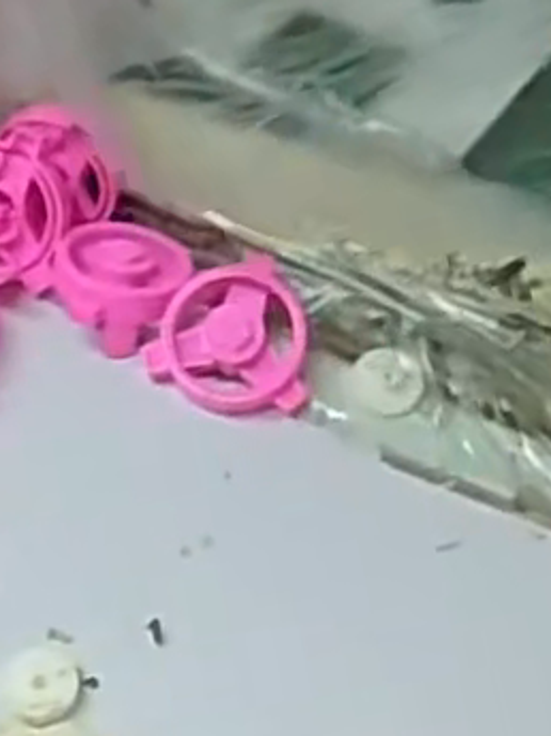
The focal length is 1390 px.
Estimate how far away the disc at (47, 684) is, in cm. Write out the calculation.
Edges: (0, 687), (83, 687)
Actual span ≈ 2.5 cm
Apparent span = 83 - 0 = 83 px
Depth = focal length · actual span / apparent span = 1390 · 2.5 / 83 = 41.9 cm
